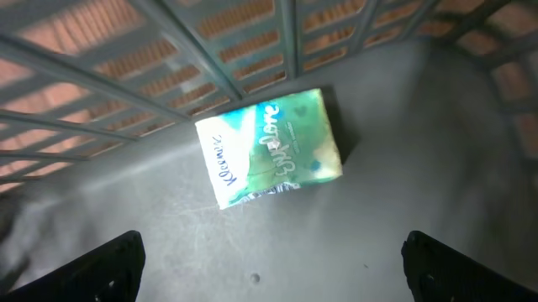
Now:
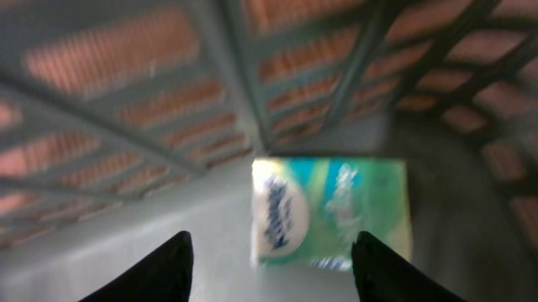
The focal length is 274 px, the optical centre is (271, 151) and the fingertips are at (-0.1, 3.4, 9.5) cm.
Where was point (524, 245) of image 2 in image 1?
[518, 158]
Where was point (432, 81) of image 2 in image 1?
[452, 4]
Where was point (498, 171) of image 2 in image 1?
[503, 92]
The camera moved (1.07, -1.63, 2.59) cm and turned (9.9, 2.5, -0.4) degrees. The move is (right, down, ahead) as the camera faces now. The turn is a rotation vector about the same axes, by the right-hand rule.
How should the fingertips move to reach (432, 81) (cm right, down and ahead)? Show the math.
Match in image 1: (452, 4)
Lens distortion: small, but the shift is too small to rely on once the turn is undone
Depth: about 11.6 cm
Right of the camera = (x - centre x) * depth / focal length = (432 - 271) * 11.6 / 274 = 6.8 cm
Down from the camera = (y - centre y) * depth / focal length = (81 - 151) * 11.6 / 274 = -3.0 cm
Offset = (right, down, depth) - fingertips = (6.8, -3.0, 11.6) - (-0.1, 3.4, 9.5) = (6.9, -6.4, 2.1) cm
If I closed now, would that point be between the fingertips? no
